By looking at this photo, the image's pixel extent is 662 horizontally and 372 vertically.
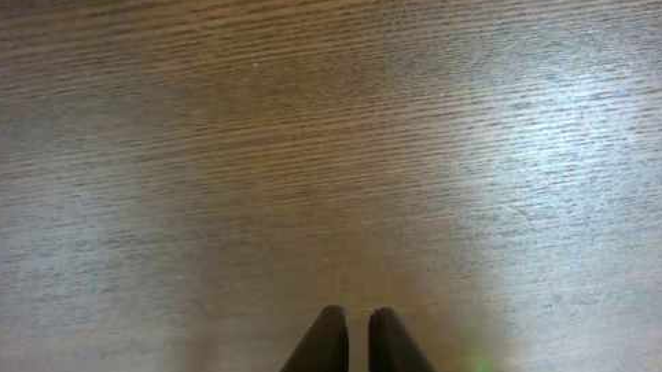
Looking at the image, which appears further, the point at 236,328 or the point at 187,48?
the point at 236,328

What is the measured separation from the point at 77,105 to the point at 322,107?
85 mm

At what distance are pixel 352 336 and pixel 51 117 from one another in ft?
0.56

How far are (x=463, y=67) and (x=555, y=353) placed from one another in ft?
0.63

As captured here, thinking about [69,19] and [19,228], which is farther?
[19,228]

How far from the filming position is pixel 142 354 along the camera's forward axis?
0.801 feet

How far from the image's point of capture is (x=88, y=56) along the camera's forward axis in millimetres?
149

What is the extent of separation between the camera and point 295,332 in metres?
0.24

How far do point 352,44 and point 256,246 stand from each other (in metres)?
0.10

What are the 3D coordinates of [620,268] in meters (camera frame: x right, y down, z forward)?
(0.142, 0.041, 0.212)

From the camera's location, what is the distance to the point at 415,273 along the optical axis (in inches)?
8.30

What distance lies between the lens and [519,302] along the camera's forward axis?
0.23m

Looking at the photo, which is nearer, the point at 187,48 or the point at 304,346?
the point at 304,346

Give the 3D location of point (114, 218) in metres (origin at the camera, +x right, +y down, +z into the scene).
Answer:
(-0.089, 0.013, 0.189)

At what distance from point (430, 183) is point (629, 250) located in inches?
4.33

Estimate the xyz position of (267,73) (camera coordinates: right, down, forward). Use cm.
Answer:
(-2.2, -3.9, 15.2)

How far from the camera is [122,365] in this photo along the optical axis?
9.83 inches

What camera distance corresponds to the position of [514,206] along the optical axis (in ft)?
0.61

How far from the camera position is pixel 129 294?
0.710 feet

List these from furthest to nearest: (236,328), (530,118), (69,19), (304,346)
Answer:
(236,328) > (530,118) > (69,19) > (304,346)

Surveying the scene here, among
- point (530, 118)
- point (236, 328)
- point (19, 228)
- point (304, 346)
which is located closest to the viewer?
point (304, 346)

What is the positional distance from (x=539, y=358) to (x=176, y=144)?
23.0 cm

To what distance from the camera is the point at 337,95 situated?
157mm
